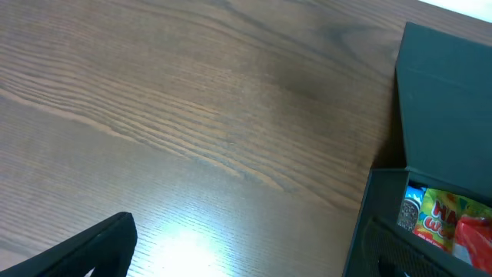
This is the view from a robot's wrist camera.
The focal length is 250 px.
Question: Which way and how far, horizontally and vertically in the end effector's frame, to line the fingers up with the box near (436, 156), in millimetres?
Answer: The gripper should go 230 millimetres to the right and 80 millimetres down.

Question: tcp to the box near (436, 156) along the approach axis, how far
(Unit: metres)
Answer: I'd say 0.191 metres.

